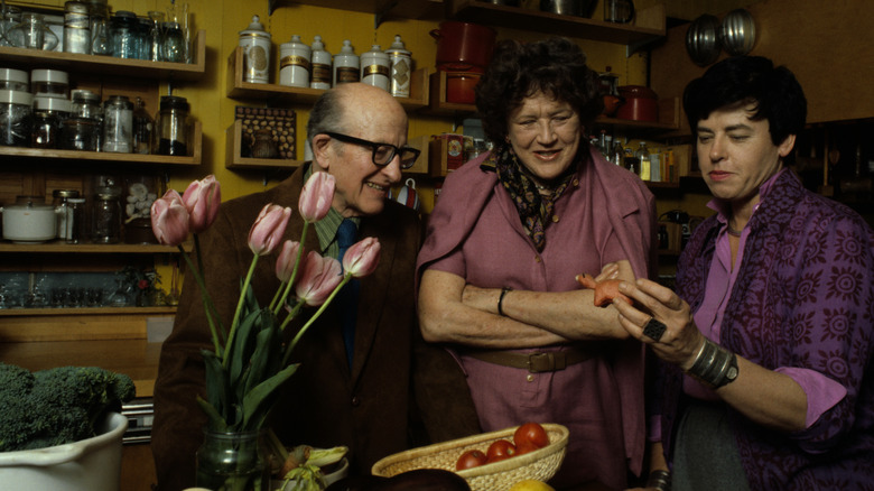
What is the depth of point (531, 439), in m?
1.10
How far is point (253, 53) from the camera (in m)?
3.05
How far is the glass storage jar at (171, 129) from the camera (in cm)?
297.5
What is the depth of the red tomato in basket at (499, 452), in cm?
109.4
